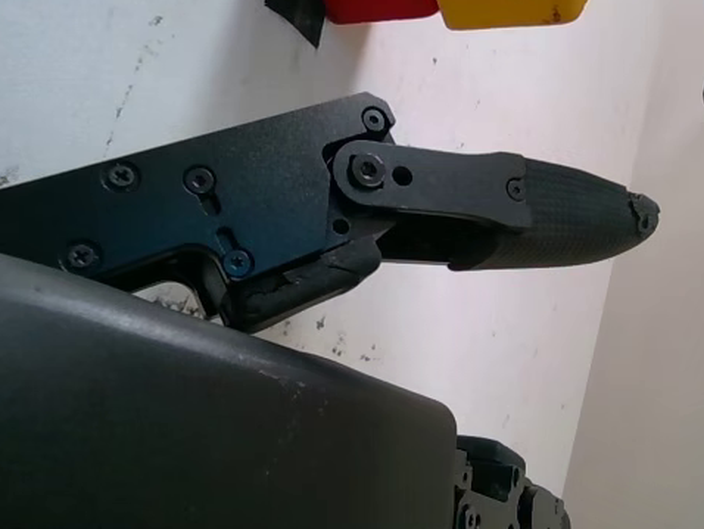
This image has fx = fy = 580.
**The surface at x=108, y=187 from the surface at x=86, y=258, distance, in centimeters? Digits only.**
0.9

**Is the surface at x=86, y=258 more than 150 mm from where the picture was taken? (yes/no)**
no

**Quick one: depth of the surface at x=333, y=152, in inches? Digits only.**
3.5

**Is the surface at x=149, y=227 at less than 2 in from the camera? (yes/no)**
no

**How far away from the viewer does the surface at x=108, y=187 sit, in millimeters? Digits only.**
76

